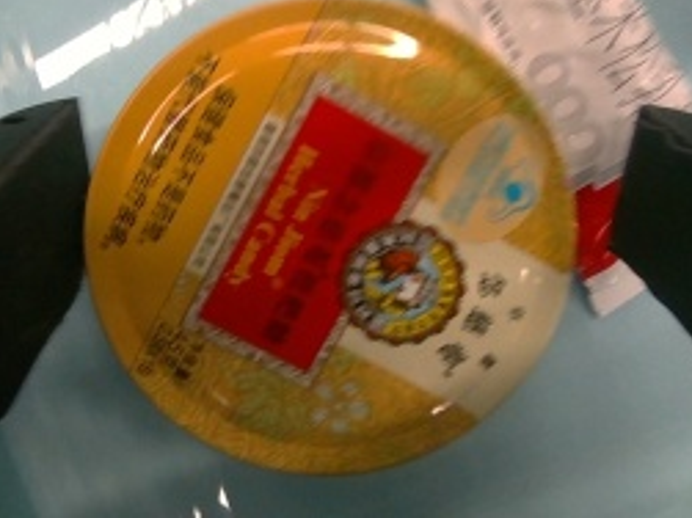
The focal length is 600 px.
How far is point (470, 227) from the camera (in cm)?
7.7
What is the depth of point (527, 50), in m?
0.101
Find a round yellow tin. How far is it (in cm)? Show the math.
Position in the image: (332, 235)
Edge pixels: (157, 405), (498, 64)
Size in pixels = √((498 − 157)² + (405 − 64)²) = 482 px
Actual size ≈ 6.2 cm
Depth = focal length × actual size / size in pixels = 600 × 6.2 / 482 = 7.7 cm
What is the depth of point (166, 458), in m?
0.110
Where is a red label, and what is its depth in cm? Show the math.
Position in the image: (351, 166)
Edge pixels: (252, 345), (374, 126)
Size in pixels = √((374 − 252)² + (345 − 126)²) = 251 px
Actual size ≈ 3.2 cm
Depth = focal length × actual size / size in pixels = 600 × 3.2 / 251 = 7.6 cm
